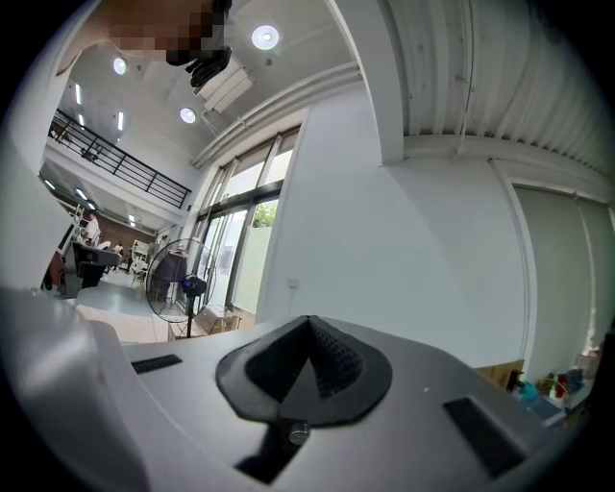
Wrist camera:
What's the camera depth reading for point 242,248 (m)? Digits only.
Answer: 2.26
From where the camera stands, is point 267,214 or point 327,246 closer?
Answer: point 327,246
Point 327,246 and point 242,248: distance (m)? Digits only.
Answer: 1.63
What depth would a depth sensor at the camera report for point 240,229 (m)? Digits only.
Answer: 2.46
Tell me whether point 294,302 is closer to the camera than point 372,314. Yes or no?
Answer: No.
